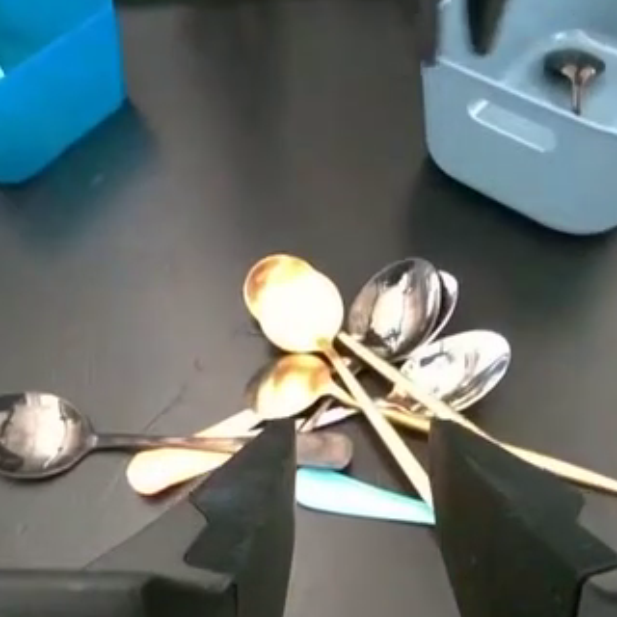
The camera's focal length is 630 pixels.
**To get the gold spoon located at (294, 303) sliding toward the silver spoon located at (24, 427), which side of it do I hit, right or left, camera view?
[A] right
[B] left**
[A]

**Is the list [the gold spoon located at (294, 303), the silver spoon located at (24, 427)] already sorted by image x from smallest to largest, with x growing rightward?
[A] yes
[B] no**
[B]

